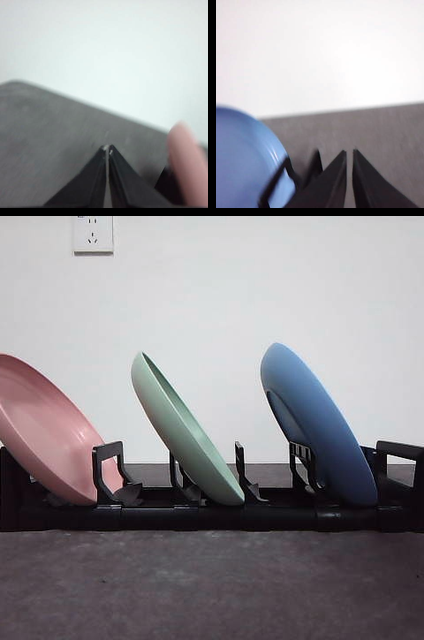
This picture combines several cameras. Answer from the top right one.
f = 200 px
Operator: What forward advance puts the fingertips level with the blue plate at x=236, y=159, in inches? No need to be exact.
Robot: 7 inches from the fingertips.
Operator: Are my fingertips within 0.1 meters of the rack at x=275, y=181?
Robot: No.
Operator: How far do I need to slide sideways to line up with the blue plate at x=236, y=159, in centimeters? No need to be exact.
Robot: Roughly 18 centimeters to the left for the blue plate at x=236, y=159.
